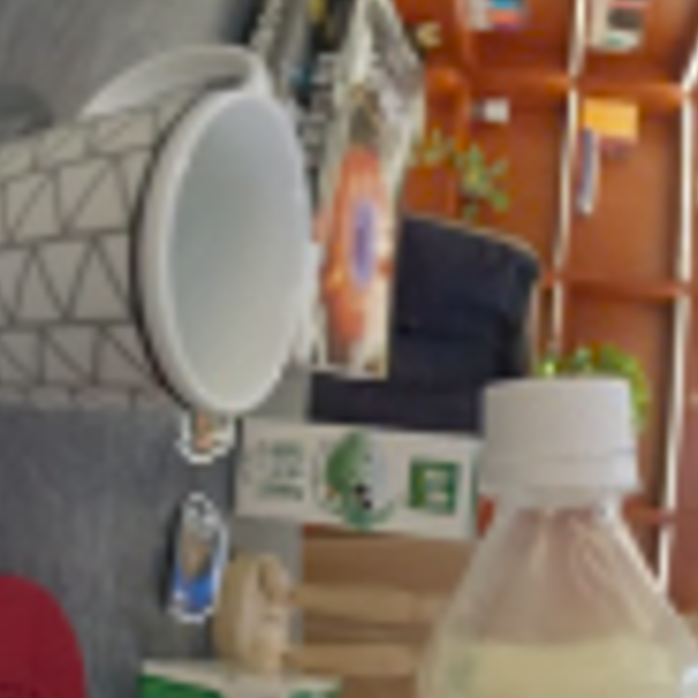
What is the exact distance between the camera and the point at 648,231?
224.6 cm

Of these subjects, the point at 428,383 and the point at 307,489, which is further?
the point at 428,383

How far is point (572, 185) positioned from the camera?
2292mm

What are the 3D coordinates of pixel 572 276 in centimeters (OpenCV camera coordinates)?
(73.7, -25.9, 214.8)

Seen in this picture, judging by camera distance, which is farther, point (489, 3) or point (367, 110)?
point (489, 3)

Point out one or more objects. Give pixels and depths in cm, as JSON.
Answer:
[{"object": "white patterned mug", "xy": [94, 246], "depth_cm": 12.4}]

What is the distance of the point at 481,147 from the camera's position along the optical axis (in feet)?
8.127

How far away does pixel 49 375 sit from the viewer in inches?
5.61

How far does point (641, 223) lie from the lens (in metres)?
2.257

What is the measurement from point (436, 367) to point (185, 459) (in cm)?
66.8

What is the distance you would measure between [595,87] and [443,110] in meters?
0.588

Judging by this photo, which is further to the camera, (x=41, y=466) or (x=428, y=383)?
(x=428, y=383)

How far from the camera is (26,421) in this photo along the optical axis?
19.8 centimetres

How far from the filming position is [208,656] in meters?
0.313

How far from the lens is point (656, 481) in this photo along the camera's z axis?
2079 millimetres

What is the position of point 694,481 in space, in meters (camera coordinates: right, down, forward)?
(1.194, 0.444, 2.054)

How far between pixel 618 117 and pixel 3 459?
243.7 centimetres
